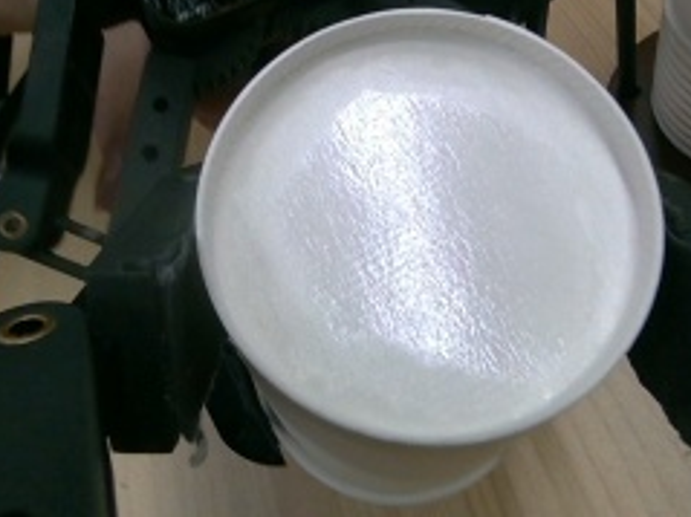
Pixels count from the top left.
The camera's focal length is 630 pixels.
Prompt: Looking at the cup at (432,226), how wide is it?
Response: 5.5cm

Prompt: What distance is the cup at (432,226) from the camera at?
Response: 7.8cm

